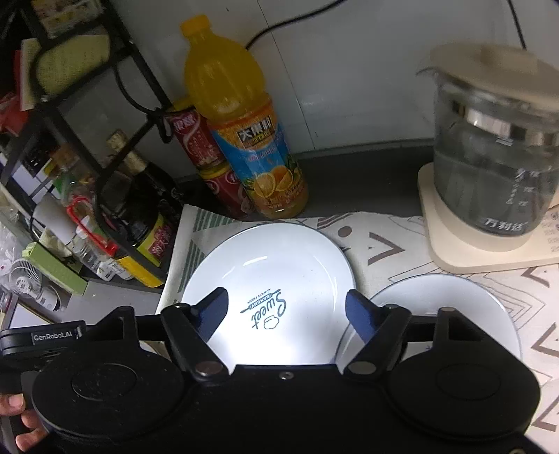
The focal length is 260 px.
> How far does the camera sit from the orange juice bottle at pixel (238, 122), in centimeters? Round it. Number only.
25
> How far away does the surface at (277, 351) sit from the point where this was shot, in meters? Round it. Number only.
0.25
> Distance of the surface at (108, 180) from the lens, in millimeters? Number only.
254
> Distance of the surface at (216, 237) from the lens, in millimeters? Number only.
356
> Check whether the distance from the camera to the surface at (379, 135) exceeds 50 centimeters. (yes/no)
No
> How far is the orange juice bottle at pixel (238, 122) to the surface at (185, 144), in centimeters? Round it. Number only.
11
